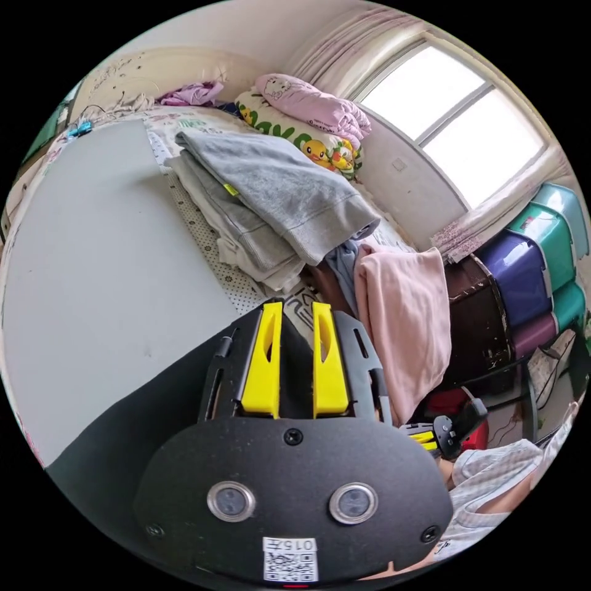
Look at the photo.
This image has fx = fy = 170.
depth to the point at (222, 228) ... 10 in
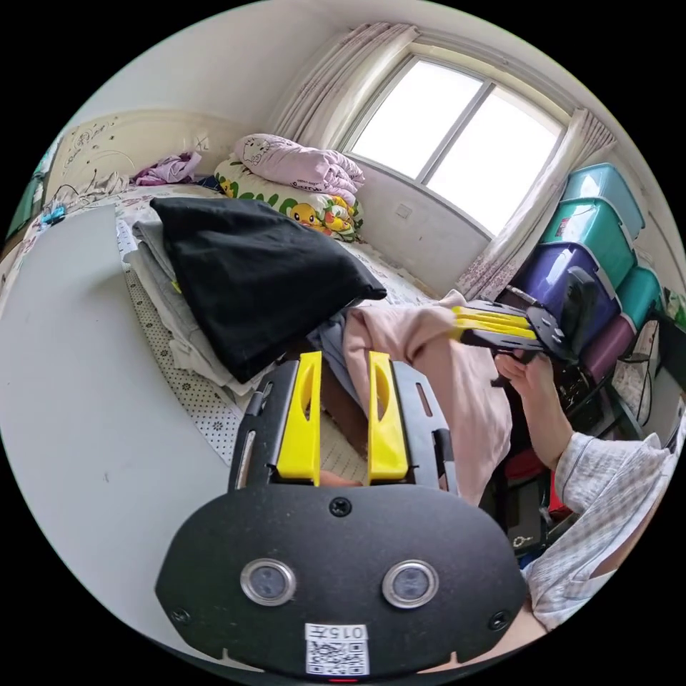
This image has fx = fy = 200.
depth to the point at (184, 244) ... 9 in
